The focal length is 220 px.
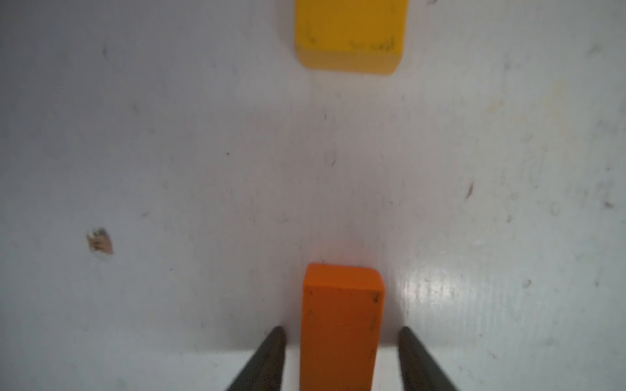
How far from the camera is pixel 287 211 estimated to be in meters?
0.081

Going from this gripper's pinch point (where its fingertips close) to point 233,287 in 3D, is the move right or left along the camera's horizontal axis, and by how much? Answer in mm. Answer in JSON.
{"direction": "left", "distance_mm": 39}

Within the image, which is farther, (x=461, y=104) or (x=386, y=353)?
(x=386, y=353)

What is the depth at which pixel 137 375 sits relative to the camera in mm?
99

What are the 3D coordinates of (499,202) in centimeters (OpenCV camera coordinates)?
(6.1, -0.2, 8.0)

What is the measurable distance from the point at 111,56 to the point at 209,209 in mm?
53

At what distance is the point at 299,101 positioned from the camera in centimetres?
7.2

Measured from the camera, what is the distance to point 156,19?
0.067m

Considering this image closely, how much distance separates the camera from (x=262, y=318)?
0.092 m

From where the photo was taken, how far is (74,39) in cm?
6.9

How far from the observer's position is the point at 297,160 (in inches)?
3.01

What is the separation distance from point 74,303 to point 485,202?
167 mm

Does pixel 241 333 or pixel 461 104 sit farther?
pixel 241 333

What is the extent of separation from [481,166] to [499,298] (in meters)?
0.052

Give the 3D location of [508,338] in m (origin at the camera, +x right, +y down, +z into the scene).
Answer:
(0.076, 0.052, 0.093)

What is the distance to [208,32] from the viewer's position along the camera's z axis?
0.223ft

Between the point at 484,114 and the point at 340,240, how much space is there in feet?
0.207

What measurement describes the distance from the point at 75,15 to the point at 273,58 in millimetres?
61

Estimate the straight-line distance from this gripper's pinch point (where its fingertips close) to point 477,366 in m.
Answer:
0.067

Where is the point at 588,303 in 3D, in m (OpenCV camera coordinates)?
(0.106, 0.037, 0.089)

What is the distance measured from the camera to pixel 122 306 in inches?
3.56

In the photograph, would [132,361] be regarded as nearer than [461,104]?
No

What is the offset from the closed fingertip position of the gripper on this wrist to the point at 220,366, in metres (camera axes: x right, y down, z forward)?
(-0.049, 0.016, 0.002)

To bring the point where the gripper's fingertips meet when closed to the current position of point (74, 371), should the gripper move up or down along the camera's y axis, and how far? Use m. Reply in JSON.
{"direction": "down", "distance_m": 0.018}

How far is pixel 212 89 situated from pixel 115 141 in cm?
3.9
